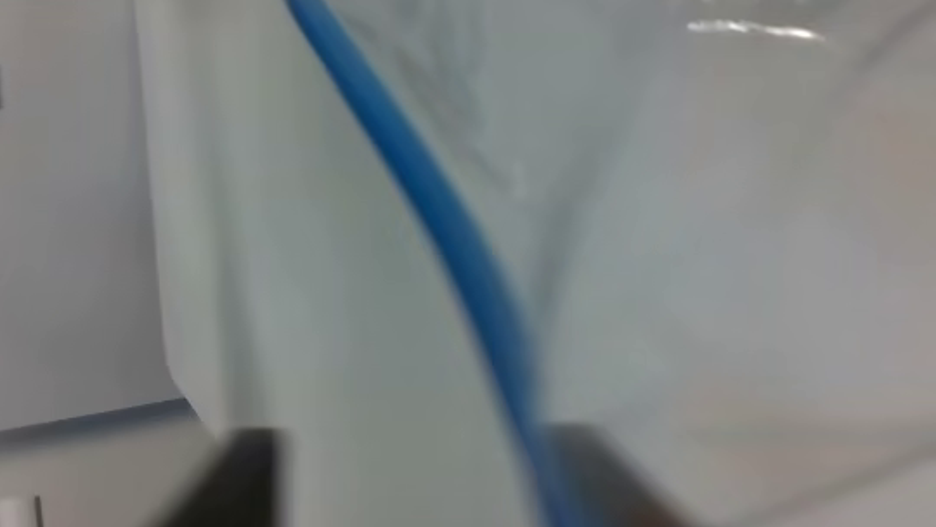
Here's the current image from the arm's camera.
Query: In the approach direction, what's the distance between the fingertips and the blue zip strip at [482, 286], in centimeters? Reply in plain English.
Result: Along the gripper's pointing direction, the blue zip strip at [482, 286] lies ahead of the fingertips by 22.4 centimeters.
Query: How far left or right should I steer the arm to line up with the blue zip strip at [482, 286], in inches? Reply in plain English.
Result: Measured left/right from the fingertips, the blue zip strip at [482, 286] sits 1.5 inches right.
